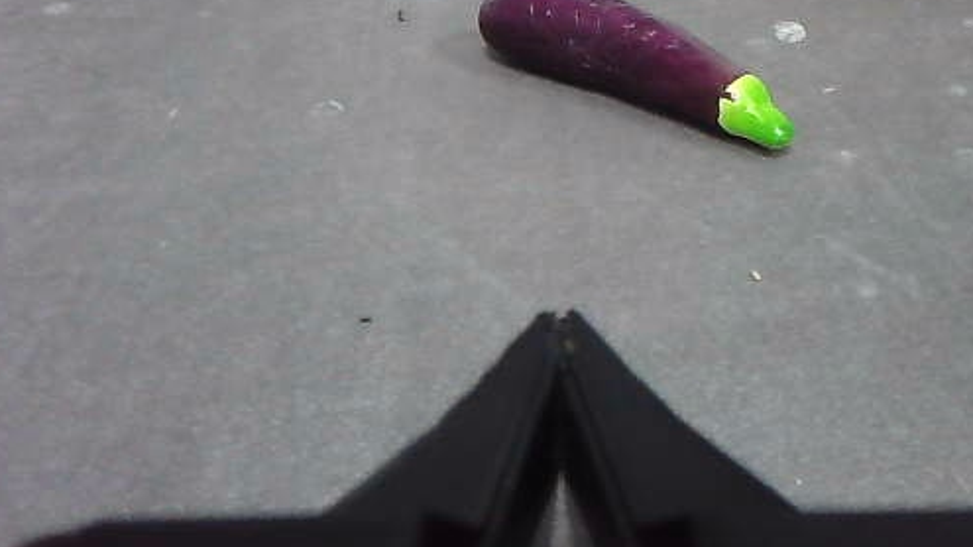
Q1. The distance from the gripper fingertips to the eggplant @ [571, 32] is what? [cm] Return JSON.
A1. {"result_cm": 29.2}

